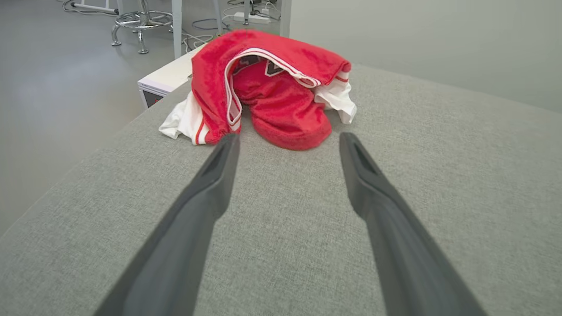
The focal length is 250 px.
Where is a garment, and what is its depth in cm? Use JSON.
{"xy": [261, 70], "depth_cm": 27.1}
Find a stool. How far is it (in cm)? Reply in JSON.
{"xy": [144, 19], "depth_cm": 126.3}
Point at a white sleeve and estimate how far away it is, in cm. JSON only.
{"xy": [331, 95], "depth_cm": 28.0}
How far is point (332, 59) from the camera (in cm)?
27.5
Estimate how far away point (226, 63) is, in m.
0.27
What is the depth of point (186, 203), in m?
0.07
